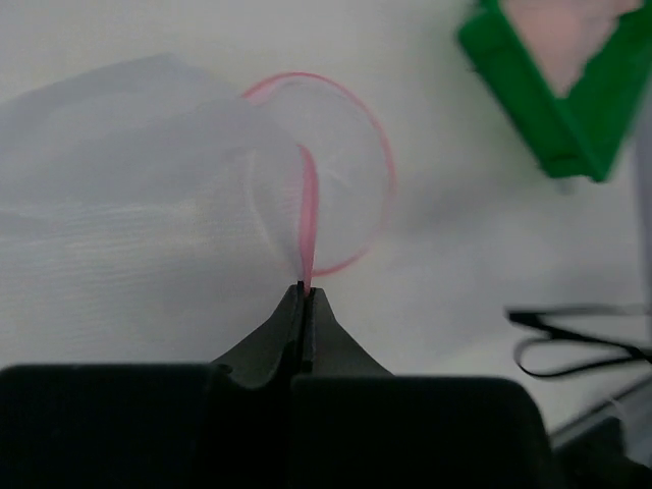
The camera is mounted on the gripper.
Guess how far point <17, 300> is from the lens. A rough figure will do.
23 cm
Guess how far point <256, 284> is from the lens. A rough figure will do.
30 cm
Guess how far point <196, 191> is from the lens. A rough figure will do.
28 cm
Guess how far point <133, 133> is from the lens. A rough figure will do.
26 cm
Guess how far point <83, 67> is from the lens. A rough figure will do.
25 cm
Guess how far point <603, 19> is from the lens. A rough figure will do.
54 cm
